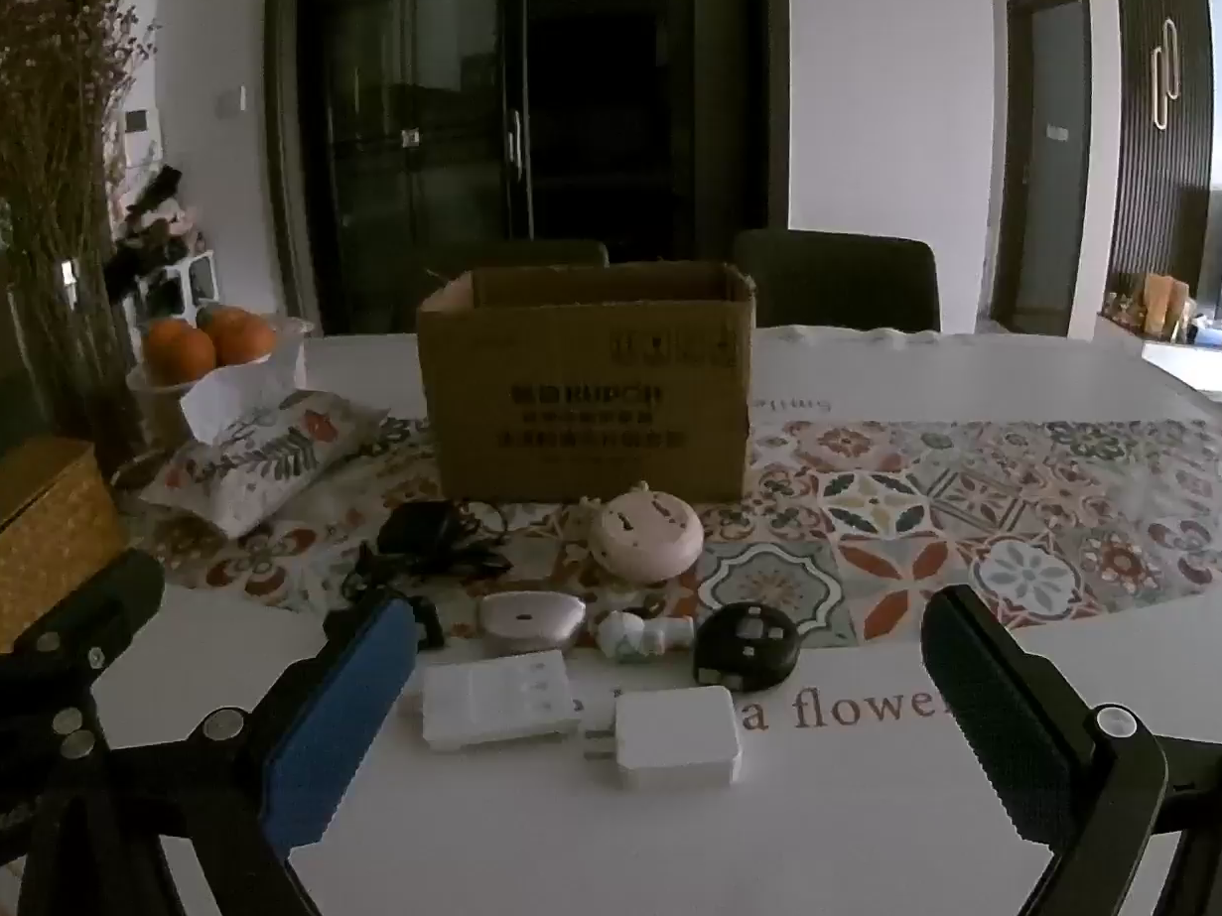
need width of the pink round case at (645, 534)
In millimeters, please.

Just about 69 millimeters.

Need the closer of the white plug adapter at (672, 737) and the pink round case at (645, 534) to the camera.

The white plug adapter is closer to the camera.

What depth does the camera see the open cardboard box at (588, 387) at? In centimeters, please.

Approximately 40.3 centimeters.

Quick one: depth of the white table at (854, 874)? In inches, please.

Estimated at 7.5 inches.

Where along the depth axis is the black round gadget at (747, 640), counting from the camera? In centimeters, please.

About 29.0 centimeters from the camera.

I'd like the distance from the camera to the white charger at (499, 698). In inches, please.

Roughly 10.5 inches from the viewpoint.

